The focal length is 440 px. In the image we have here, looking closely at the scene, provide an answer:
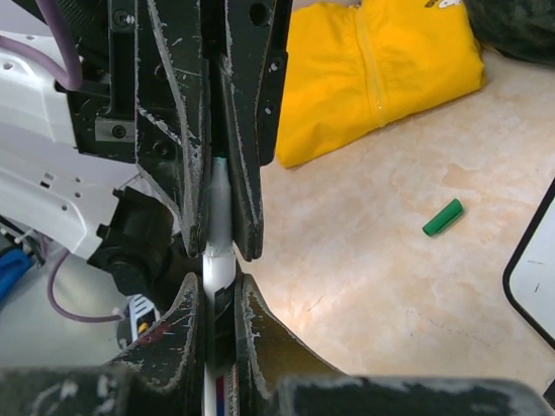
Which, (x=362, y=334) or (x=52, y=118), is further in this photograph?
(x=362, y=334)

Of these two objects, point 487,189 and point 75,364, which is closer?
point 487,189

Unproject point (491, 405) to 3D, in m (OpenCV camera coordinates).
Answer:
(0.016, 0.015, 0.033)

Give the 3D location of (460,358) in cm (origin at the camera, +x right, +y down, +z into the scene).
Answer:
(13.9, 11.6, 34.2)

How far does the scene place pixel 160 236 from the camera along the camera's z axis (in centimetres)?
43.3

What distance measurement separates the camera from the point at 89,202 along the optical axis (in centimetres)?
39.5

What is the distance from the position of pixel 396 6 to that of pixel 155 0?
529 millimetres

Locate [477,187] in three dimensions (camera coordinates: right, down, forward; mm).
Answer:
(188, -19, 431)

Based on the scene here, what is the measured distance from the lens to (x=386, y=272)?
41.7 cm

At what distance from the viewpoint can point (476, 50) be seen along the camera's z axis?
1.641 feet

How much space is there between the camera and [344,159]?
539 mm

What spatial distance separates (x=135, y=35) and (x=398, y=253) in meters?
0.33

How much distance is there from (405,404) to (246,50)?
0.13 metres

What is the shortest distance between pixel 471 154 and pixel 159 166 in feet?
1.25

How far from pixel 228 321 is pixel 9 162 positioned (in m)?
0.34

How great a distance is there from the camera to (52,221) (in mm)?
384

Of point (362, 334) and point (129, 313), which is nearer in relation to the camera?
point (362, 334)

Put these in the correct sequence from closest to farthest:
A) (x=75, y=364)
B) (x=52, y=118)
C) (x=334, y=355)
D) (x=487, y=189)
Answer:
(x=52, y=118) → (x=334, y=355) → (x=487, y=189) → (x=75, y=364)

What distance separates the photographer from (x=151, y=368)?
70 millimetres

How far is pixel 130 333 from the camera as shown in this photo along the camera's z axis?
523mm

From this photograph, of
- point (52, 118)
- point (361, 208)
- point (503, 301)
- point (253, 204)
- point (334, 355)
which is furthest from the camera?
point (361, 208)

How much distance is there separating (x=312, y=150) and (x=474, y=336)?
0.954 ft

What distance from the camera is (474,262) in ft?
1.26
